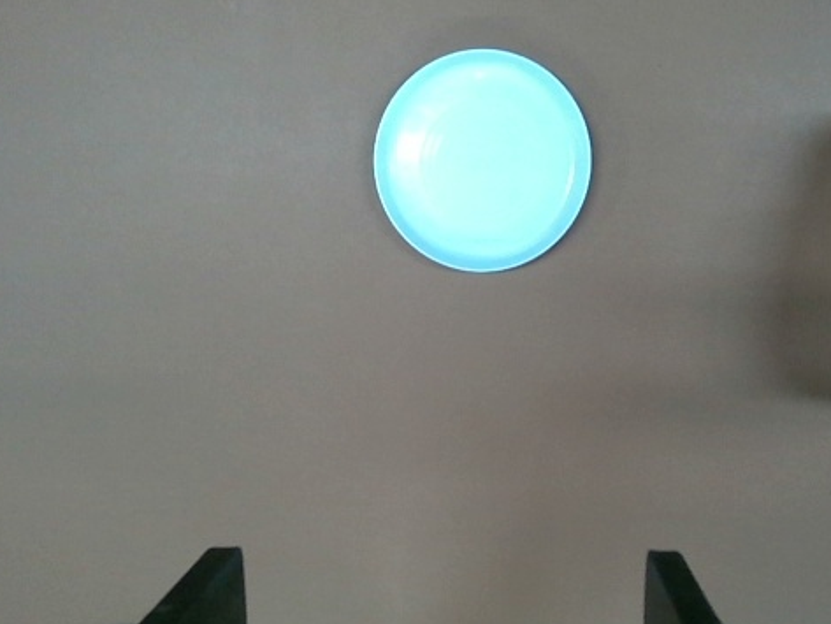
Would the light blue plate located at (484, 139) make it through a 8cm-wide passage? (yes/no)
no
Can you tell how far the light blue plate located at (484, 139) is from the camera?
58.0cm
